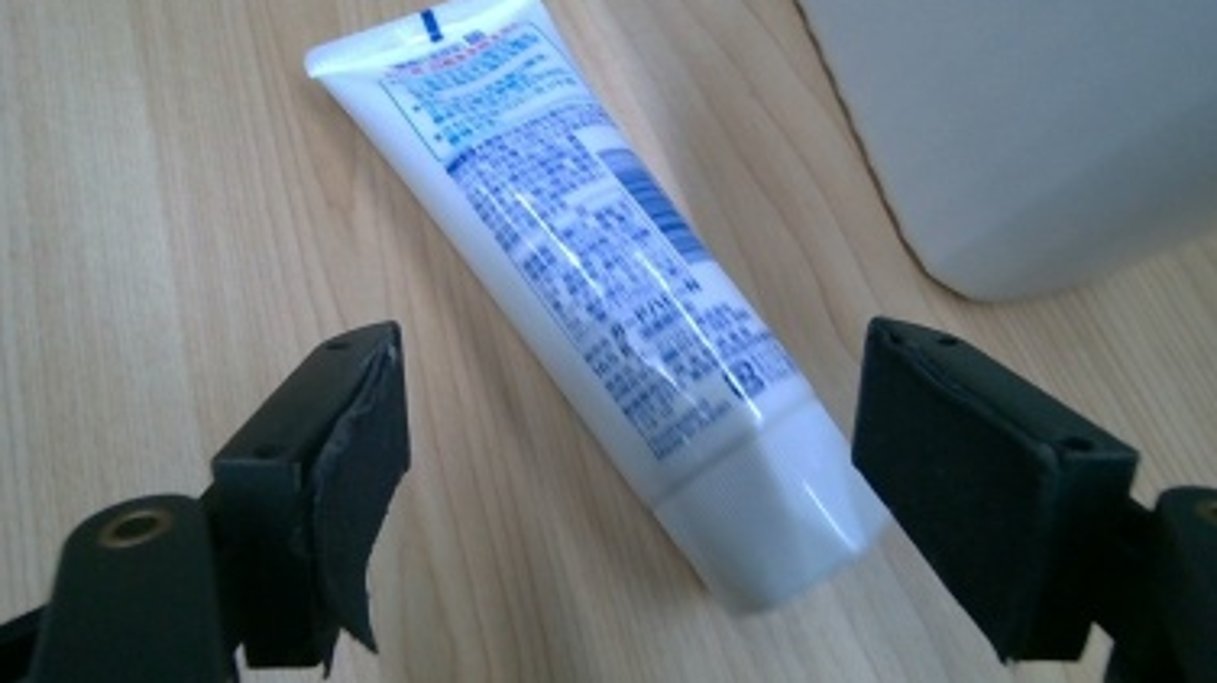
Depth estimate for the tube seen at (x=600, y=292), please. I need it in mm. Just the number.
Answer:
135
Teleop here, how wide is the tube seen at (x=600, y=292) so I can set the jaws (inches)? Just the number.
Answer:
1.6
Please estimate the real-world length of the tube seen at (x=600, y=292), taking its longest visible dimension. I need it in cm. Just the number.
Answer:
15.8
